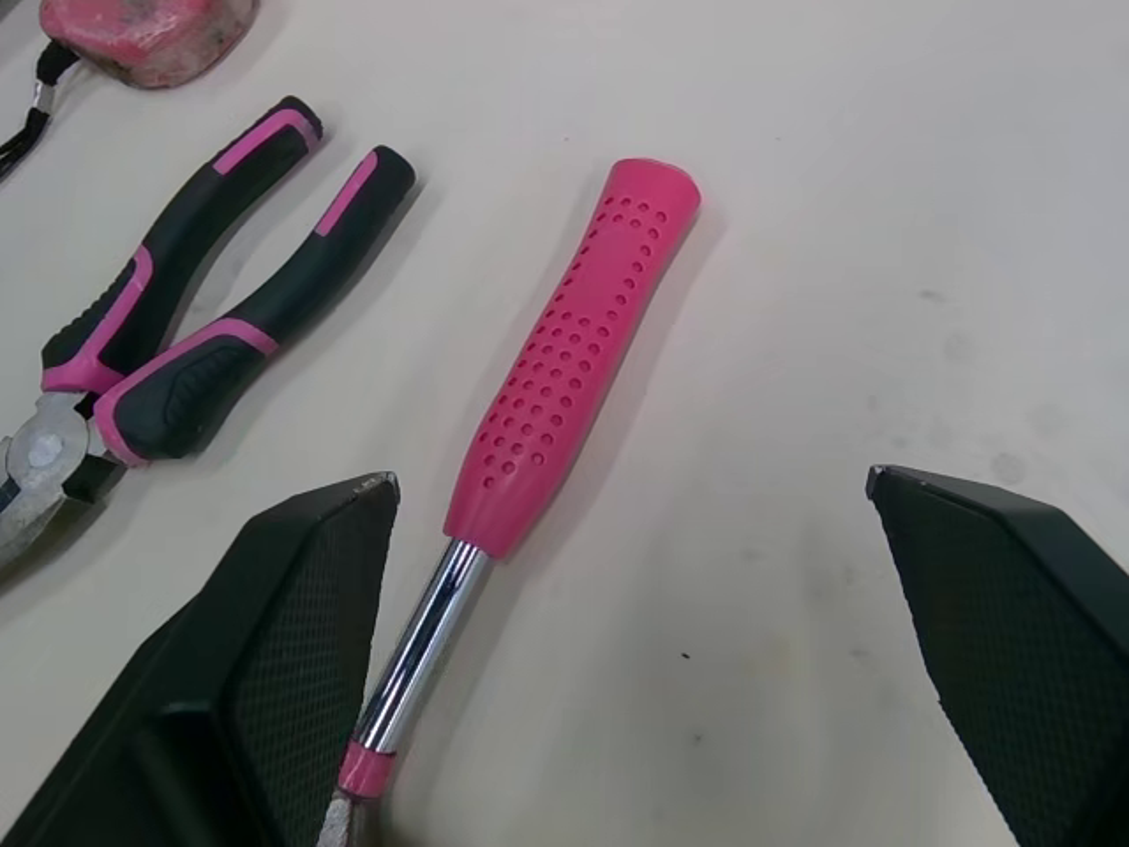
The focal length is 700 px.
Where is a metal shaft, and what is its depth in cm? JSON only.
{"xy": [445, 604], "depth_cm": 14.3}
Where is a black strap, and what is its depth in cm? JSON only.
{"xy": [57, 60], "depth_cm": 22.2}
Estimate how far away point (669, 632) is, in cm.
14.0
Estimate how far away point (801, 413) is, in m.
0.15
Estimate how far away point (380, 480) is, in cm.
9.7
